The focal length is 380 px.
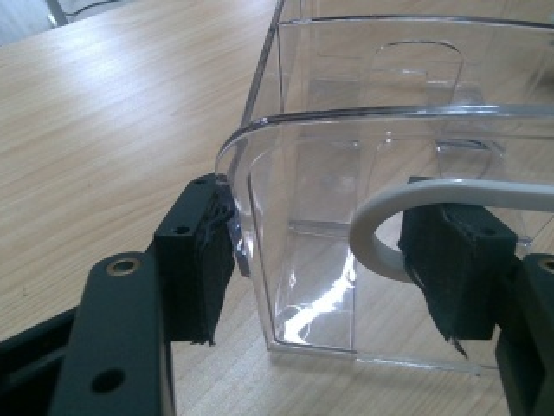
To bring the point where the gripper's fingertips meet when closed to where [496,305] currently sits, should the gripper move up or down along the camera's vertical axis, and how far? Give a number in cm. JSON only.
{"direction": "down", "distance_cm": 1.8}

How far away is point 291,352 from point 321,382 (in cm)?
2.0

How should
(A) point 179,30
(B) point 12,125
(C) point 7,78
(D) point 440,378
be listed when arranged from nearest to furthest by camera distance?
1. (D) point 440,378
2. (B) point 12,125
3. (C) point 7,78
4. (A) point 179,30

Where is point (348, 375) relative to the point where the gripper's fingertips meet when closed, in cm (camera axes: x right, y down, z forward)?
(1.9, 7.8, 6.6)

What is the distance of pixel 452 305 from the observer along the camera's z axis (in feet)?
0.262

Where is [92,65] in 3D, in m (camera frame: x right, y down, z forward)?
(-0.170, -0.132, 0.354)

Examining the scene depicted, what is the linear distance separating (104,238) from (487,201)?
8.41 inches

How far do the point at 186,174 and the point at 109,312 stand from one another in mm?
205

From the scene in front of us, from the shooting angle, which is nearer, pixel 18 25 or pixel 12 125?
pixel 12 125

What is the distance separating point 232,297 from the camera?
8.06 inches

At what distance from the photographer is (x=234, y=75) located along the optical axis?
1.094 ft

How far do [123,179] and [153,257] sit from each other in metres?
0.202

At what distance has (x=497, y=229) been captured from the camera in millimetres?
75

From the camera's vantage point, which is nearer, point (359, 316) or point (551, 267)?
point (551, 267)

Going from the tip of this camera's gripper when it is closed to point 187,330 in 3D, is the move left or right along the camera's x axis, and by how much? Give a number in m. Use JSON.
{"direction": "left", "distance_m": 0.035}

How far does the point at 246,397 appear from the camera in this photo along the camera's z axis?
6.84 inches

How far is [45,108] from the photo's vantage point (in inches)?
12.45

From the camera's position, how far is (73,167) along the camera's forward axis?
0.893 feet

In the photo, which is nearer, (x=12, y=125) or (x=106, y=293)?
(x=106, y=293)

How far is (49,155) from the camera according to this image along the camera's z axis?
0.281 metres

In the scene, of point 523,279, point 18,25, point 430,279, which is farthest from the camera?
point 18,25

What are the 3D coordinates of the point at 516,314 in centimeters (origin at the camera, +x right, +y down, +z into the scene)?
(4.5, 2.0, 6.9)

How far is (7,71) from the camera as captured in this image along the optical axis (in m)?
0.353

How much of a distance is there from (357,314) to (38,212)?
0.209 metres

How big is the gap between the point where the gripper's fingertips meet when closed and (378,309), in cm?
10.6

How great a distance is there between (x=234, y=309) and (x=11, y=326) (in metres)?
0.117

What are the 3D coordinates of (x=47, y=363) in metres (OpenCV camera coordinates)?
(-0.040, 0.027, 0.067)
